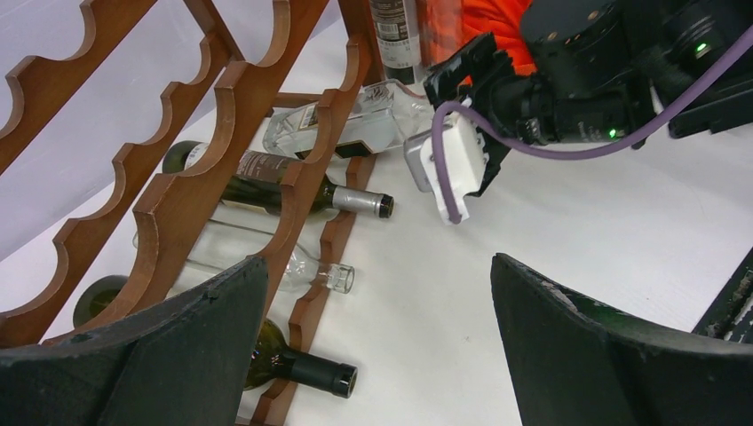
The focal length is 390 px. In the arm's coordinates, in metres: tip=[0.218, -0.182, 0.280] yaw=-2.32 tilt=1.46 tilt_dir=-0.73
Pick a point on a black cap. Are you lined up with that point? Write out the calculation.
Black cap: pixel (388, 201)
Spot straight below the gripper: (437, 381)
Gap right in the image ≈ -0.037 m
Gap up in the image ≈ 0.188 m
Image right, in the arm's axes = (cos(yaw), sin(yaw)) = (cos(-2.32), sin(-2.32)) = (-0.681, -0.732)
Image up, in the arm's axes = (-sin(yaw), cos(yaw)) = (0.732, -0.681)
Move = gap right × image right + gap up × image up = -0.037 × (-0.681, -0.732) + 0.188 × (0.732, -0.681) = (0.163, -0.101) m
New position = tip + move = (0.218, -0.182) + (0.163, -0.101) = (0.381, -0.283) m
Length of the move = √(0.163² + (-0.101)²) = 0.192 m
Lined up (within 0.02 m)? 0.192 ≥ 0.02, so no
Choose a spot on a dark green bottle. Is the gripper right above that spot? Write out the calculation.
Dark green bottle: pixel (278, 361)
Spot straight below the gripper: (437, 381)
Gap right in the image ≈ -0.147 m
Gap up in the image ≈ 0.015 m
Image right, in the arm's axes = (cos(yaw), sin(yaw)) = (cos(-2.32), sin(-2.32)) = (-0.681, -0.732)
Image up, in the arm's axes = (-sin(yaw), cos(yaw)) = (0.732, -0.681)
Move = gap right × image right + gap up × image up = -0.147 × (-0.681, -0.732) + 0.015 × (0.732, -0.681) = (0.111, 0.097) m
New position = tip + move = (0.218, -0.182) + (0.111, 0.097) = (0.329, -0.085) m
Length of the move = √(0.111² + 0.097²) = 0.147 m
Lined up (within 0.02 m)? 0.147 ≥ 0.02, so no
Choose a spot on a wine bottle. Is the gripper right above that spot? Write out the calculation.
Wine bottle: pixel (252, 191)
Spot straight below the gripper: (437, 381)
Gap right in the image ≈ -0.191 m
Gap up in the image ≈ 0.201 m
Image right, in the arm's axes = (cos(yaw), sin(yaw)) = (cos(-2.32), sin(-2.32)) = (-0.681, -0.732)
Image up, in the arm's axes = (-sin(yaw), cos(yaw)) = (0.732, -0.681)
Move = gap right × image right + gap up × image up = -0.191 × (-0.681, -0.732) + 0.201 × (0.732, -0.681) = (0.277, 0.003) m
New position = tip + move = (0.218, -0.182) + (0.277, 0.003) = (0.495, -0.179) m
Length of the move = √(0.277² + 0.003²) = 0.277 m
Lined up (within 0.02 m)? 0.277 ≥ 0.02, so no
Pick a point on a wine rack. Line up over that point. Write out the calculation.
Wine rack: pixel (45, 80)
Spot straight below the gripper: (437, 381)
Gap right in the image ≈ -0.290 m
Gap up in the image ≈ 0.206 m
Image right, in the arm's axes = (cos(yaw), sin(yaw)) = (cos(-2.32), sin(-2.32)) = (-0.681, -0.732)
Image up, in the arm's axes = (-sin(yaw), cos(yaw)) = (0.732, -0.681)
Move = gap right × image right + gap up × image up = -0.290 × (-0.681, -0.732) + 0.206 × (0.732, -0.681) = (0.348, 0.072) m
New position = tip + move = (0.218, -0.182) + (0.348, 0.072) = (0.566, -0.110) m
Length of the move = √(0.348² + 0.072²) = 0.355 m
Already lined up (within 0.02 m)? 0.355 ≥ 0.02, so no
